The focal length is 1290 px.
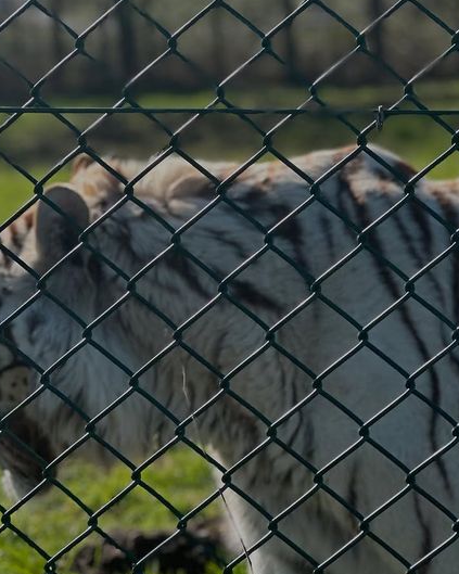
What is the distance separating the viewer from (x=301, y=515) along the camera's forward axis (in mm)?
3136

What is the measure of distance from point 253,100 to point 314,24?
124 cm

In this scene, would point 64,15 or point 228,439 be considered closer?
point 228,439

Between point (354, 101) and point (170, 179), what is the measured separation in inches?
512

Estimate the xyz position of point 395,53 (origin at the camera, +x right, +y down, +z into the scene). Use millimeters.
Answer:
(2049, -2880, 15924)

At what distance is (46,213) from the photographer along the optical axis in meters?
3.03

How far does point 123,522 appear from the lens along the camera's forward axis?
5375 mm

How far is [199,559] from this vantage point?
15.2ft

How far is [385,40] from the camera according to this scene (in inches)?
627

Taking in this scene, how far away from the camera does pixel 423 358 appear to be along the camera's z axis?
2959mm

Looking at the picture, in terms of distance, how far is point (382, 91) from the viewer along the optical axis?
16.0 metres

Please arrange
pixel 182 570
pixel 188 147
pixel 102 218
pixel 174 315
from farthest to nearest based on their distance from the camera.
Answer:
pixel 188 147
pixel 182 570
pixel 174 315
pixel 102 218

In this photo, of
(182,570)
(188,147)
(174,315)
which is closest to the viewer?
(174,315)

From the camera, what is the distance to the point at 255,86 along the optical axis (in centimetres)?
1717

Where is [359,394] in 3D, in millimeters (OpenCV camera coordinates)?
(298, 246, 2946)

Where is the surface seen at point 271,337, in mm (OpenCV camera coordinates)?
(74, 89, 2256)

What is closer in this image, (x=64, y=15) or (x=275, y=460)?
(x=275, y=460)

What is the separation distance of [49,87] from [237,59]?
2376 mm

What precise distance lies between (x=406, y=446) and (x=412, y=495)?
0.12 meters

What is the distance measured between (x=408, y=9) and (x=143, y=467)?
547 inches

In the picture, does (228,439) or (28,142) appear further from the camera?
(28,142)

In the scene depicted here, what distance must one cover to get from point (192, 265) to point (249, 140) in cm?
1200

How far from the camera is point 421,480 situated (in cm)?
290
